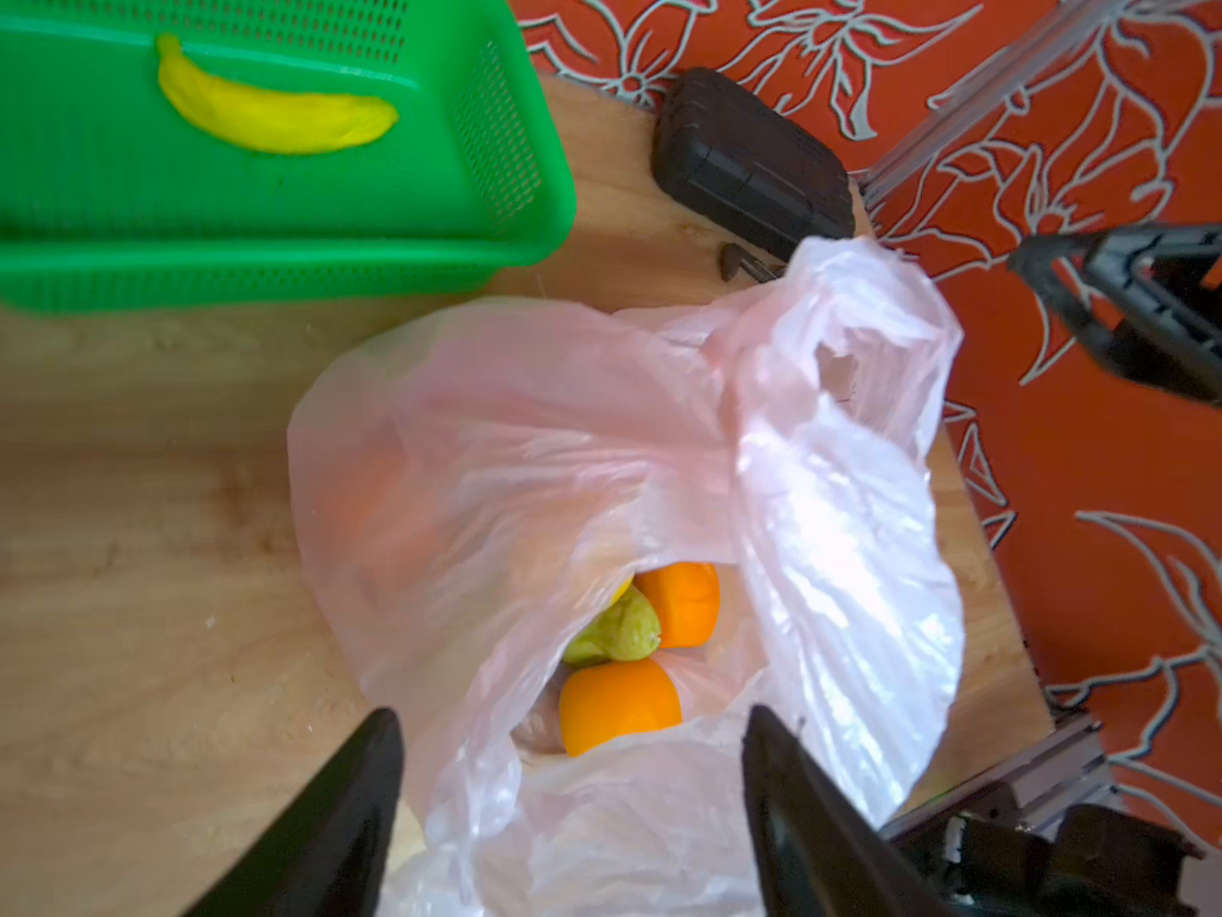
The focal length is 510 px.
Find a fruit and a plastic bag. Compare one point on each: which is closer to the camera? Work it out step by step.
Fruit: at (620, 698), depth ≈ 30.5 cm
Plastic bag: at (534, 447), depth ≈ 17.4 cm
Comparison: 17.4 < 30.5
Closer: plastic bag
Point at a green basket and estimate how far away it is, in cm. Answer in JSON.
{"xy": [19, 173], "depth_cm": 30.4}
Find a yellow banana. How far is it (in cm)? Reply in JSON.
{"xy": [259, 119], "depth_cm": 35.1}
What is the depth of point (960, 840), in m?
0.439
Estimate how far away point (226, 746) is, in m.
0.269
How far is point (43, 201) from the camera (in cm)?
30.6
